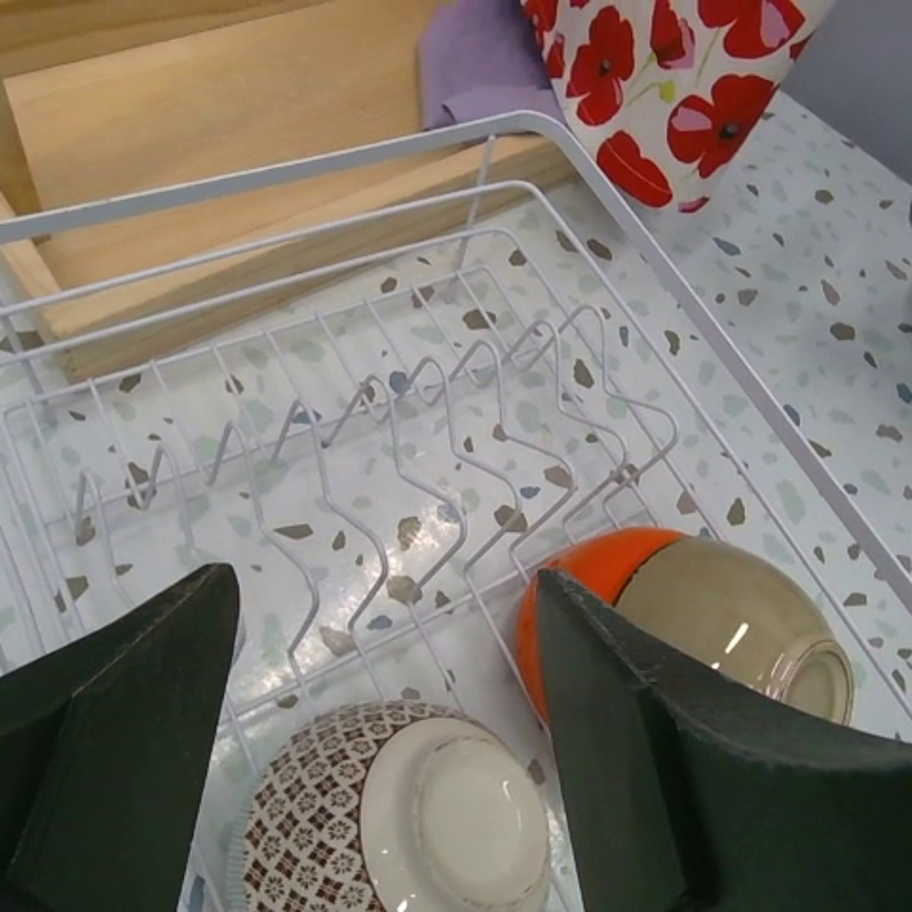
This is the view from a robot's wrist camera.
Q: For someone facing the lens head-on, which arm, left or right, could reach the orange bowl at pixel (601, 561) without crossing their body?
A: left
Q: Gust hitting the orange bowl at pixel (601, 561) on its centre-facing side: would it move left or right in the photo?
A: right
